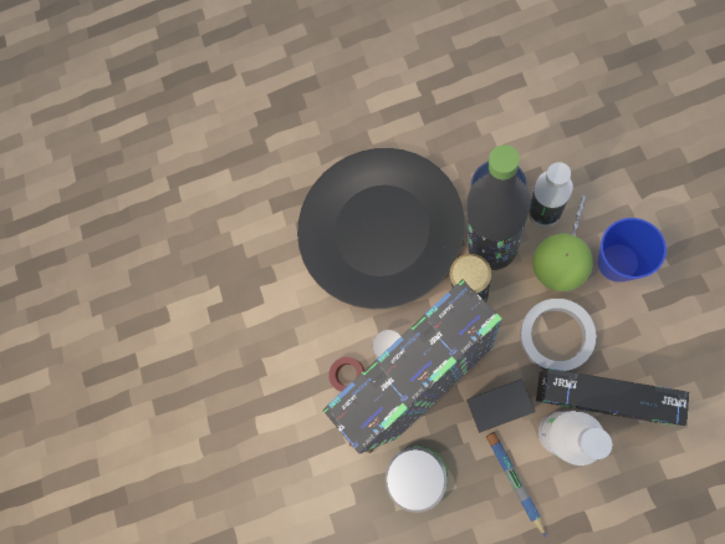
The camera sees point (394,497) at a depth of 72.4 centimetres.
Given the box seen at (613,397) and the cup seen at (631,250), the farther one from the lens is the cup.
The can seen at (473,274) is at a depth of 67.7 centimetres.
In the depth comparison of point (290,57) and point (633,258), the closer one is point (633,258).
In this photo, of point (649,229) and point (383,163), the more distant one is point (383,163).
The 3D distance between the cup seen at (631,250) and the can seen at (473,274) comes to 27.5 centimetres.
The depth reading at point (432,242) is 83.1 centimetres.
